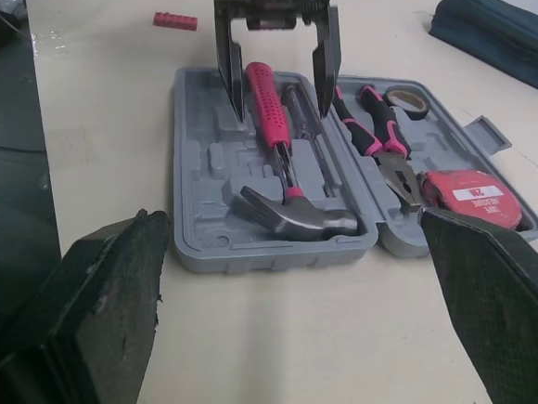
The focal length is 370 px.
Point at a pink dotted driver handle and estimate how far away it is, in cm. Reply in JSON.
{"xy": [272, 115], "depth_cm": 26.6}
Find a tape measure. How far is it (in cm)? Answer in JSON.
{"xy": [469, 192], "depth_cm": 24.7}
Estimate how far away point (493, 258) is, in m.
0.068
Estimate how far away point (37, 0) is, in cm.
39.9
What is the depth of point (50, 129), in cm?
25.7
